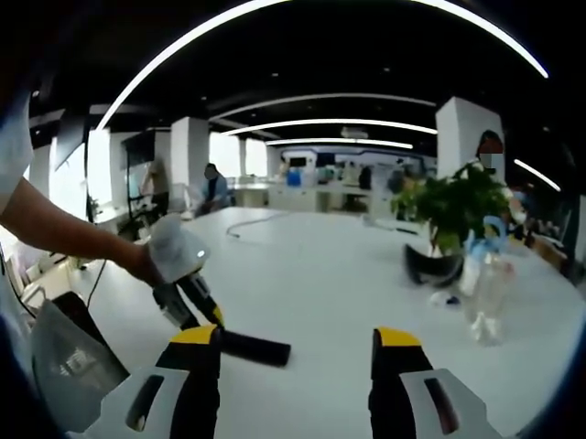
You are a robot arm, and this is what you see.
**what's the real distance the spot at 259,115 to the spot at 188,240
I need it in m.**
approx 4.672 m

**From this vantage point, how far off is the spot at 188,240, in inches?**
Roughly 7.9 in from the viewpoint.

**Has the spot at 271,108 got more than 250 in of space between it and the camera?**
no

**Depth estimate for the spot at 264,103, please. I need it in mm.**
Close to 3117 mm.

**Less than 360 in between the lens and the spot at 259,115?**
yes

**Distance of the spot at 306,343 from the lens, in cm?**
Estimated at 27.1 cm.

